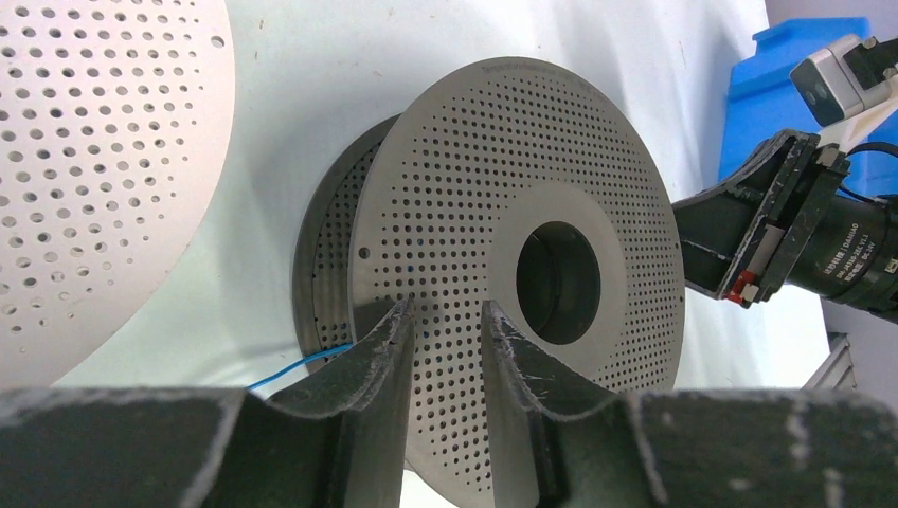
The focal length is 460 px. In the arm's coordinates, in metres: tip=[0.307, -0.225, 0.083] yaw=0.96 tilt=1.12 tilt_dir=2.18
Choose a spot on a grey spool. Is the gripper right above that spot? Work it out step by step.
Grey spool: pixel (513, 132)
Going straight down, the gripper lands at: (428, 313)
Error right in the picture ≈ 0.041 m
Error up in the picture ≈ 0.075 m
Picture right, in the arm's axes = (cos(yaw), sin(yaw)) = (cos(0.96), sin(0.96)) = (0.574, 0.819)
Picture up, in the arm's axes = (-sin(yaw), cos(yaw)) = (-0.819, 0.574)
Move = error right × picture right + error up × picture up = 0.041 × (0.574, 0.819) + 0.075 × (-0.819, 0.574) = (-0.038, 0.077) m
Goal = tip + move = (0.307, -0.225) + (-0.038, 0.077) = (0.269, -0.148) m
Distance to move = √((-0.038)² + 0.077²) = 0.086 m
Lined up (within 0.02 m)? 0.086 ≥ 0.02, so no
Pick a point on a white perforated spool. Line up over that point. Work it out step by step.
White perforated spool: pixel (117, 66)
Going straight down, the gripper lands at: (428, 313)
Error right in the picture ≈ -0.093 m
Error up in the picture ≈ 0.061 m
Picture right, in the arm's axes = (cos(yaw), sin(yaw)) = (cos(0.96), sin(0.96)) = (0.574, 0.819)
Picture up, in the arm's axes = (-sin(yaw), cos(yaw)) = (-0.819, 0.574)
Move = error right × picture right + error up × picture up = -0.093 × (0.574, 0.819) + 0.061 × (-0.819, 0.574) = (-0.103, -0.041) m
Goal = tip + move = (0.307, -0.225) + (-0.103, -0.041) = (0.204, -0.266) m
Distance to move = √((-0.103)² + (-0.041)²) = 0.111 m
Lined up already (within 0.02 m)? 0.111 ≥ 0.02, so no
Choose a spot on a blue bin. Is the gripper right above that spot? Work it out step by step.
Blue bin: pixel (765, 105)
Going straight down, the gripper lands at: (428, 313)
Error right in the picture ≈ 0.392 m
Error up in the picture ≈ 0.196 m
Picture right, in the arm's axes = (cos(yaw), sin(yaw)) = (cos(0.96), sin(0.96)) = (0.574, 0.819)
Picture up, in the arm's axes = (-sin(yaw), cos(yaw)) = (-0.819, 0.574)
Move = error right × picture right + error up × picture up = 0.392 × (0.574, 0.819) + 0.196 × (-0.819, 0.574) = (0.064, 0.434) m
Goal = tip + move = (0.307, -0.225) + (0.064, 0.434) = (0.371, 0.209) m
Distance to move = √(0.064² + 0.434²) = 0.439 m
Lined up (within 0.02 m)? 0.439 ≥ 0.02, so no
